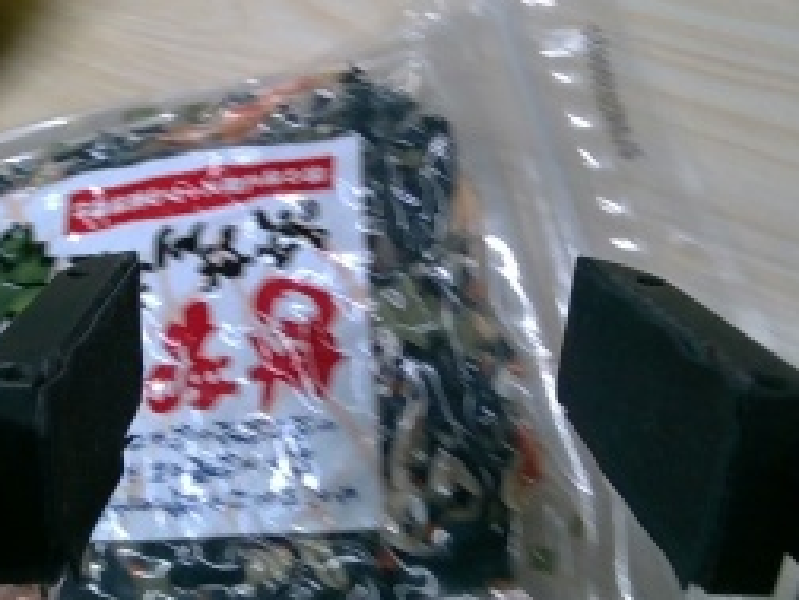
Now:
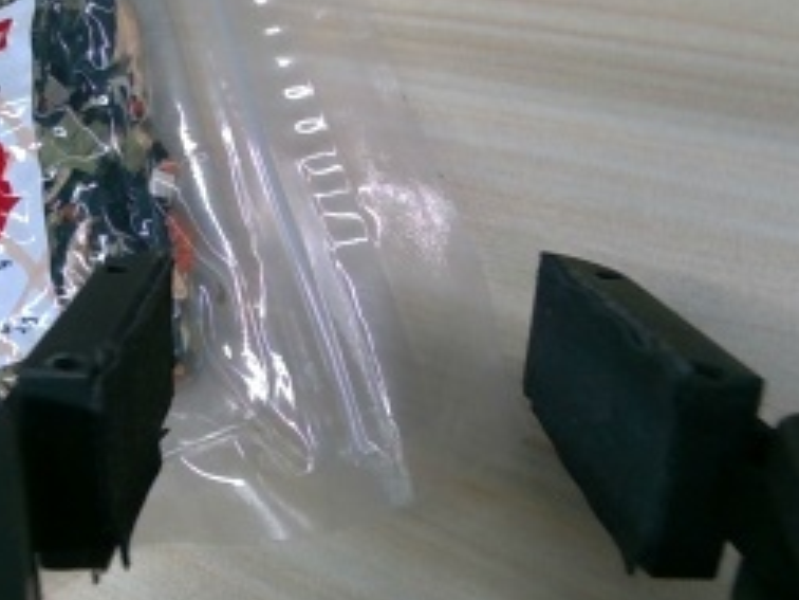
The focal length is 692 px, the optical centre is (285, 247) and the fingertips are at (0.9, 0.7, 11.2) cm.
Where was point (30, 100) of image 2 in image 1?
[361, 253]
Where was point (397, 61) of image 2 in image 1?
[765, 310]
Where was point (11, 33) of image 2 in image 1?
[336, 173]
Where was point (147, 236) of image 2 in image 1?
[483, 433]
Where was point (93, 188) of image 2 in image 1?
[430, 370]
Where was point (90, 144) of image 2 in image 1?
[421, 315]
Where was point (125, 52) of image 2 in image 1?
[466, 229]
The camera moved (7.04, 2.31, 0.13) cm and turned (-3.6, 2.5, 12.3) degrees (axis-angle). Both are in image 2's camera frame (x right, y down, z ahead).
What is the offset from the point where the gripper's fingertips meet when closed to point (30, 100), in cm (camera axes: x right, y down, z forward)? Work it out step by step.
Match in image 1: (361, 253)
Lens distortion: small
Without the rotation = (361, 253) rotated by (3.6, -2.5, -12.3) degrees = (326, 197)
Parallax in x = 326 − 30 = 296 px
Pixels from centre = 326 − 285 = 41 px
Depth = (focal length × move right − pixels from centre × move ahead) / parallax = (692 × 7.04 − 41 × 0.13) / 296 = (4871.68 − 5.33) / 296 = 4866.35 / 296 = 16.4 cm
Right of the camera = (x − centre x) × depth / focal length = (30 − 285) × 16.4 / 692 = -6.0 cm
Down from the camera = (y − centre y) × depth / focal length = (100 − 247) × 16.4 / 692 = -3.5 cm
Offset = (right, down, depth) − fingertips = (-6.0, -3.5, 16.4) − (0.9, 0.7, 11.2) = (-6.9, -4.2, 5.2) cm
Would the fingertips close on that exact spot? no
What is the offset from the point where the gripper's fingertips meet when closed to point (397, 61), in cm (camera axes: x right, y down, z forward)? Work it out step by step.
Match in image 1: (765, 310)
Lens distortion: small
Without the rotation = (765, 310) rotated by (3.6, -2.5, -12.3) degrees = (720, 168)
Parallax in x = 720 − 397 = 323 px
Pixels from centre = 720 − 285 = 435 px
Depth = (focal length × move right − pixels from centre × move ahead) / parallax = (692 × 7.04 − 435 × 0.13) / 323 = (4871.68 − 56.55) / 323 = 4815.13 / 323 = 14.9 cm
Right of the camera = (x − centre x) × depth / focal length = (397 − 285) × 14.9 / 692 = 2.4 cm
Down from the camera = (y − centre y) × depth / focal length = (61 − 247) × 14.9 / 692 = -4.0 cm
Offset = (right, down, depth) − fingertips = (2.4, -4.0, 14.9) − (0.9, 0.7, 11.2) = (1.5, -4.7, 3.7) cm
Would the fingertips close on that exact spot? no
